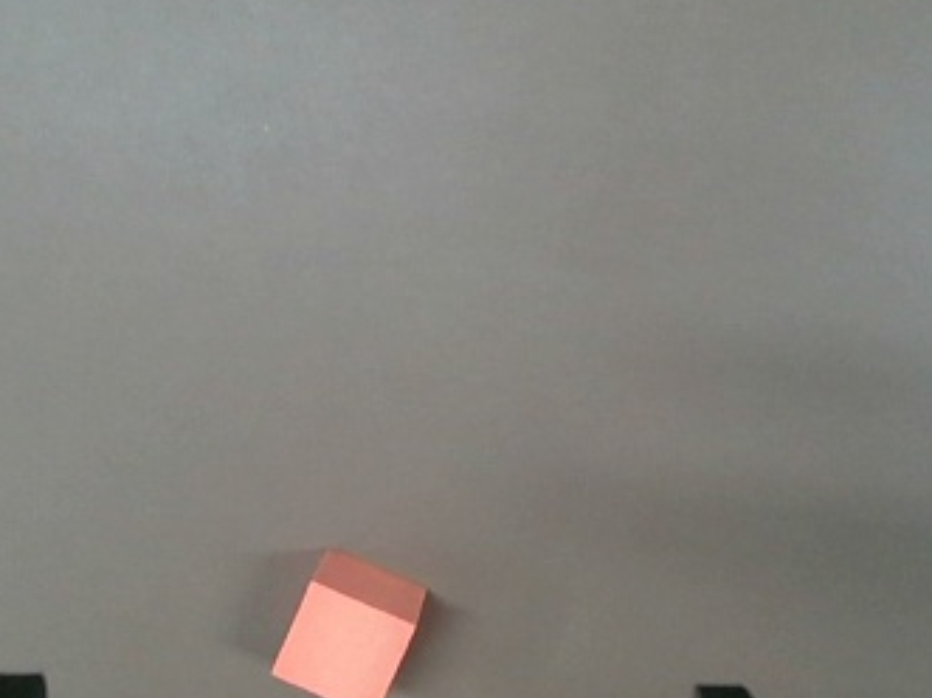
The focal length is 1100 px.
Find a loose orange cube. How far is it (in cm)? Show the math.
Pixel: (350, 634)
Opposite edges: (297, 610), (406, 657)
Apparent size = sqrt((406 - 297)**2 + (657 - 610)**2) = 119 px
Real size ~ 6.4 cm
Depth = focal length * real size / apparent size = 1100 * 6.4 / 119 = 59.2 cm
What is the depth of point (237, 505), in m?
0.647
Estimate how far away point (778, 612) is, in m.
0.630
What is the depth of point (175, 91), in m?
0.620
